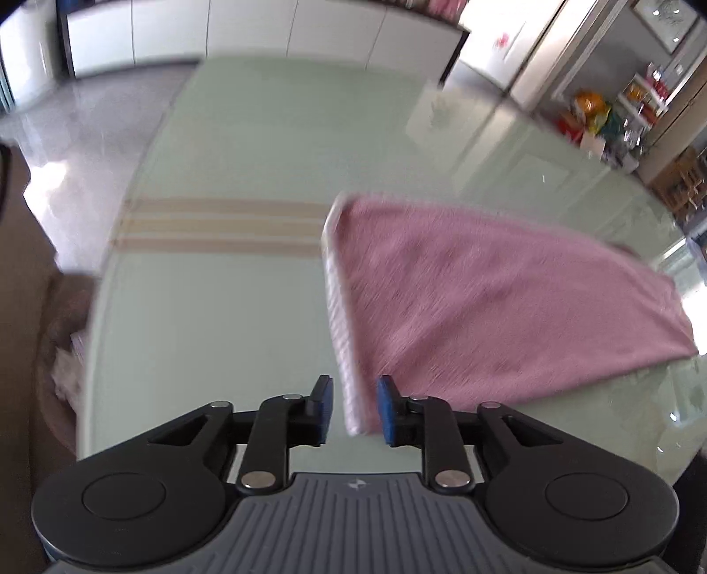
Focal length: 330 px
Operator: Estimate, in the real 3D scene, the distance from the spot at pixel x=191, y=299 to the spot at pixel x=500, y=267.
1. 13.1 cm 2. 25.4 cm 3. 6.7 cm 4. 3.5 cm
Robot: 2
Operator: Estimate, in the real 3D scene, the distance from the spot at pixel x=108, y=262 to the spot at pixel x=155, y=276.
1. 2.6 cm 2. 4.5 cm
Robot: 2
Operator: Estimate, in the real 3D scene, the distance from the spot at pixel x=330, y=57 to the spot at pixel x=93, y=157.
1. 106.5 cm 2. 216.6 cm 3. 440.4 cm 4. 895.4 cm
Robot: 1
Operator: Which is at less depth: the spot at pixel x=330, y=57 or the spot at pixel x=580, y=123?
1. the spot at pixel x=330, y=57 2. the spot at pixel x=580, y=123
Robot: 1
